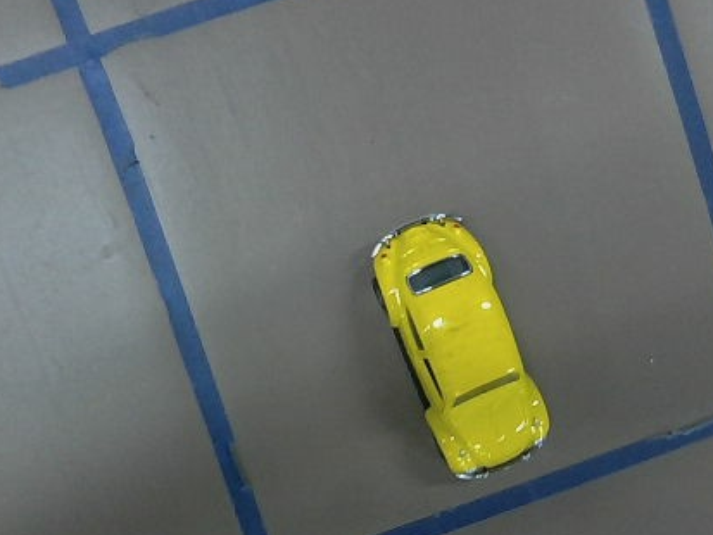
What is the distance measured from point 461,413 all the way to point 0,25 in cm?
23.0

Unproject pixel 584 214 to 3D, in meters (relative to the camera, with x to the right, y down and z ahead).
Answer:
(0.094, -0.021, 0.329)

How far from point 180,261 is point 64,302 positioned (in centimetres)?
4.8

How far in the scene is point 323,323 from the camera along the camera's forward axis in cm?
32.2

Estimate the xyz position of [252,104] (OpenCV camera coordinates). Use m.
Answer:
(-0.041, -0.064, 0.318)

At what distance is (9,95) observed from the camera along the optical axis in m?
0.311

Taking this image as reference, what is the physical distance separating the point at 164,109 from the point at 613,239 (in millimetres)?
188

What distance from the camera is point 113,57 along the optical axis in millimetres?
314

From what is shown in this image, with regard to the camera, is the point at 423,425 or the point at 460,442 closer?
the point at 460,442

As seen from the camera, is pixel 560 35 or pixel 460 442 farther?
pixel 560 35

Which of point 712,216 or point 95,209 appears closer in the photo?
point 95,209

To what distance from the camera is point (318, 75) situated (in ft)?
1.050

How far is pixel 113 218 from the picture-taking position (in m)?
0.315

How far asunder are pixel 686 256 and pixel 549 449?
0.099 metres

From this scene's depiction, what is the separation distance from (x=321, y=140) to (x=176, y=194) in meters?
0.061

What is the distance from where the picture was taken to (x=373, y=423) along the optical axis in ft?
1.063

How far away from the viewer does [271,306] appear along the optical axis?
320mm

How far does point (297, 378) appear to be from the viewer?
1.053ft

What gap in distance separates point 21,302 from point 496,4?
222mm

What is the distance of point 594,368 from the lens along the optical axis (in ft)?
1.086

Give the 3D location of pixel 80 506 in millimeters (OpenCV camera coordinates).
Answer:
(-111, 96, 315)
